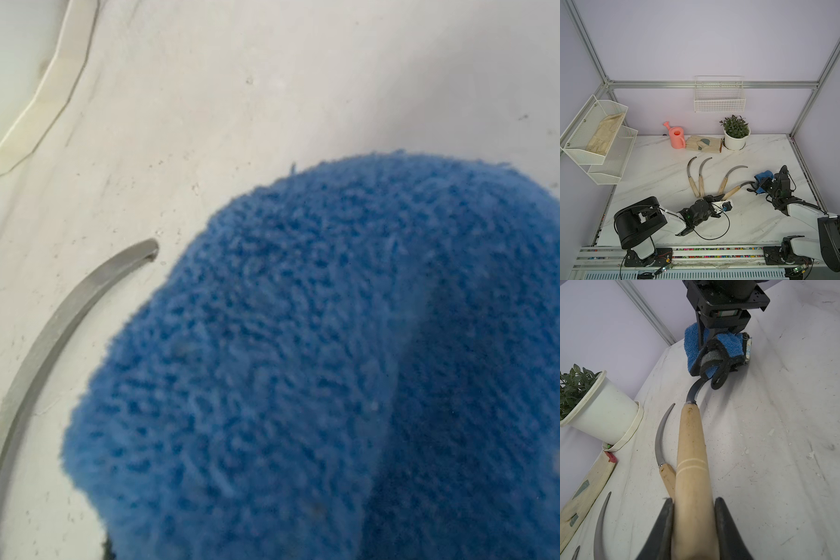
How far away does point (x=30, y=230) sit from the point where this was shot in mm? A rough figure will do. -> 280 mm.
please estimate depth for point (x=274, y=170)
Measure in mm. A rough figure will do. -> 193 mm.
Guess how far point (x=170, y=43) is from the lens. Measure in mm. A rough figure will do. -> 247 mm.
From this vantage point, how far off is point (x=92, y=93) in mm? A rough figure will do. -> 277 mm.
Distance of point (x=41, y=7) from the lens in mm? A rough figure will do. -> 263 mm.
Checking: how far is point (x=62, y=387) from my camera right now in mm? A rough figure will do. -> 233 mm.
